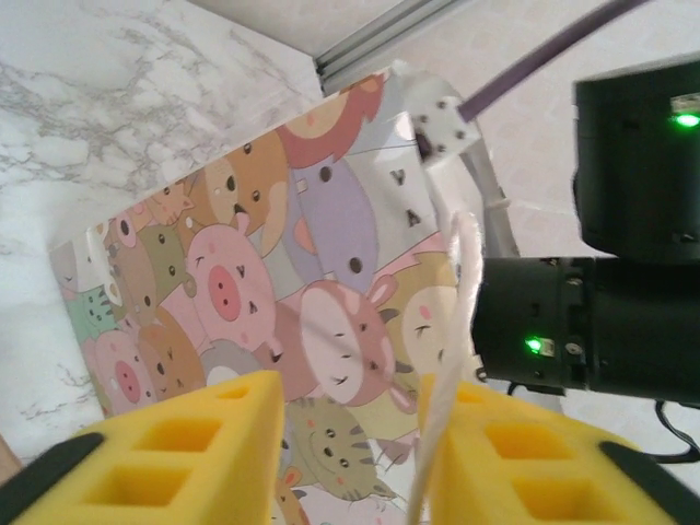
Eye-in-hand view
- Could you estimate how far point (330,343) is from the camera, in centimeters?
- 18.0 cm from the camera.
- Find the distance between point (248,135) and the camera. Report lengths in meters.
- About 0.492 m from the camera.
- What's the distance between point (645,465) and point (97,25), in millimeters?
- Somewhere around 463 mm.
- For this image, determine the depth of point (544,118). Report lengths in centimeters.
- Depth: 56.8 cm.
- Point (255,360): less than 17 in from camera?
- yes
